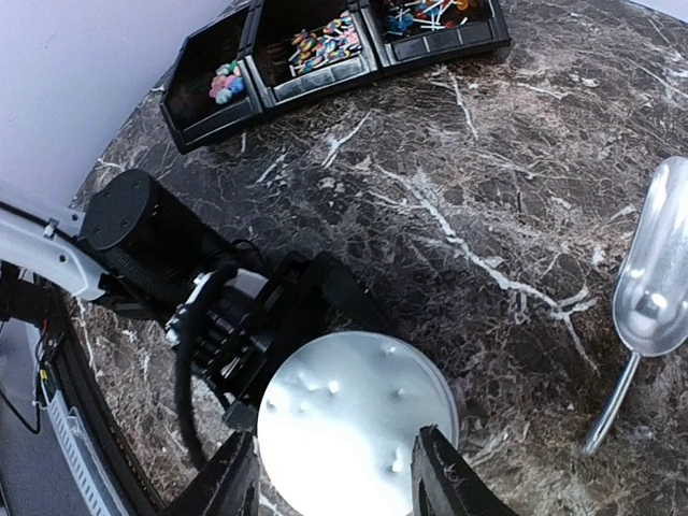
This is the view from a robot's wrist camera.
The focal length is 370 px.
In this image, the depth of the black tray seen at (216, 120) is roughly 36.1 centimeters.
From the viewpoint of this photo, the point at (248, 29) is 33.7 centimeters away.
The distance from the camera to the point at (367, 214) is 28.8 centimeters.
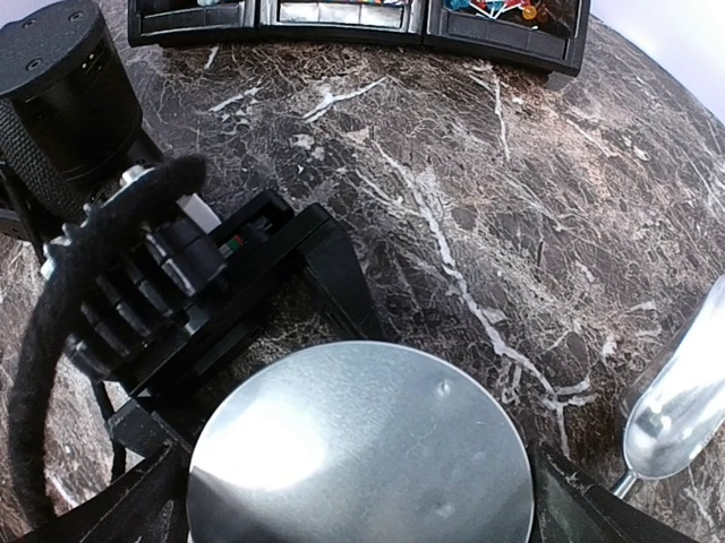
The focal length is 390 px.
In this image, the depth of the black three-compartment tray seen at (340, 34) is roughly 24.7 centimeters.
From the viewpoint of this photo, the tabletop seen at (509, 169) is 22.8 centimeters away.
The distance from the camera to the point at (344, 450) is 8.3 centimeters.
